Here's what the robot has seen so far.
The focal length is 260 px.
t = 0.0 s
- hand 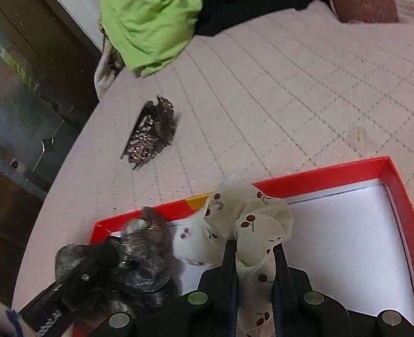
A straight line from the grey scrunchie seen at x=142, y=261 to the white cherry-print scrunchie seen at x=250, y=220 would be 8.0 cm long.
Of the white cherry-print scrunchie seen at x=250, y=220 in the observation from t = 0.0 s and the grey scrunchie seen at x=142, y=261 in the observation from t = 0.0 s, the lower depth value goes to the white cherry-print scrunchie.
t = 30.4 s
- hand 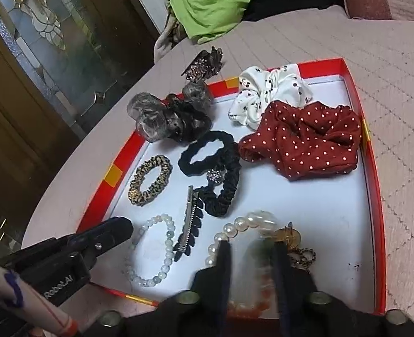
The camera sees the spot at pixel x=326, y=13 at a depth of 44.5 cm.
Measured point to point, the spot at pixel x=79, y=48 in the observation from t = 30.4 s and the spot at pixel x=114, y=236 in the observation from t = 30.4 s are 95.5 cm apart.
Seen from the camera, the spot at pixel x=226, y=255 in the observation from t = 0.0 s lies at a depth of 10.3 cm.
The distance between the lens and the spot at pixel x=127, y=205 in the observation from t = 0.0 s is 28.3 cm.
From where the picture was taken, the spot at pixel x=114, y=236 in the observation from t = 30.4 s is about 18.4 cm away.
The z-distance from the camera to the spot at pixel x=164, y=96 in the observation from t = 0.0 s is 38.5 cm.
